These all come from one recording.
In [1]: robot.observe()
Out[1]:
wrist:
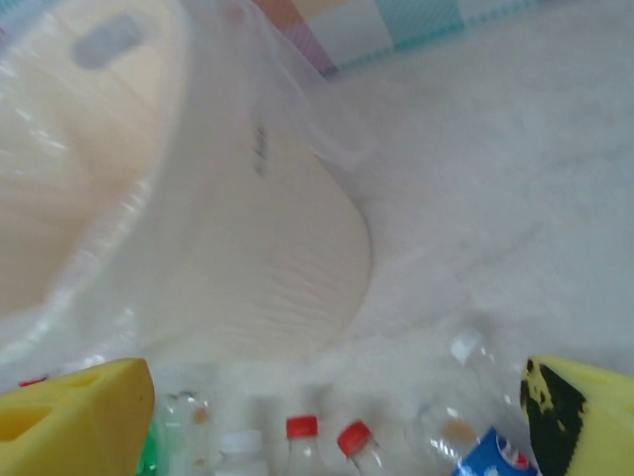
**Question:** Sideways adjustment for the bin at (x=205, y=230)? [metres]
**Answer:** left by 0.067 m

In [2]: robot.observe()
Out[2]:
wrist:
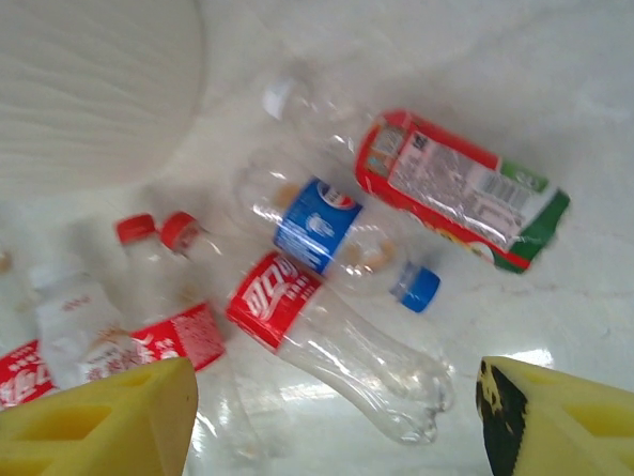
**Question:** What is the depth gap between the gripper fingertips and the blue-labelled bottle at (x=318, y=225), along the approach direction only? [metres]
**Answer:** 0.175 m

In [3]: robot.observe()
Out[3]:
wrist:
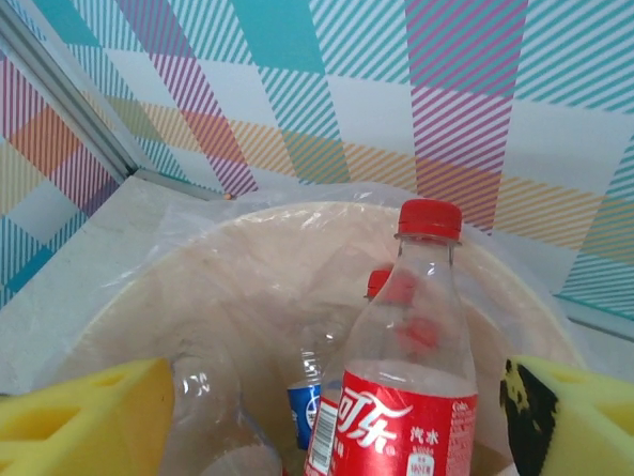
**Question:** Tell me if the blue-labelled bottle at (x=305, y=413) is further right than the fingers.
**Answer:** no

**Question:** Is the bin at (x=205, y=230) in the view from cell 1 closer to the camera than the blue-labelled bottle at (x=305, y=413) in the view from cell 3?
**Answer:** yes

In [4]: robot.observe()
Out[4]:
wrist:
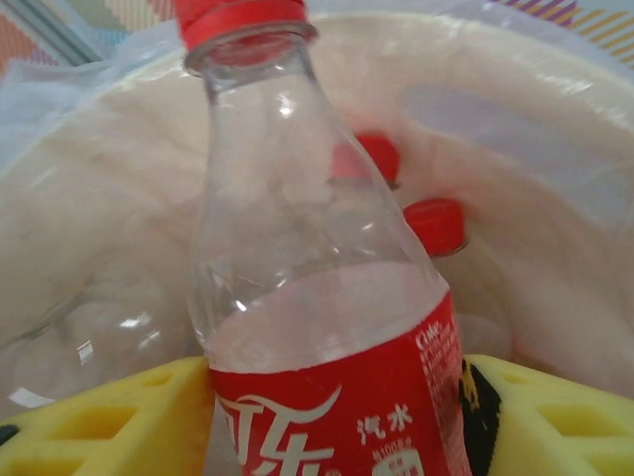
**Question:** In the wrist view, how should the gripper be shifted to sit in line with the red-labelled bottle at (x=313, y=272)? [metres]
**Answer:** left by 0.004 m; up by 0.027 m

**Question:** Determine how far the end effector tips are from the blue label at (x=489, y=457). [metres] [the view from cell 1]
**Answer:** 0.275 m

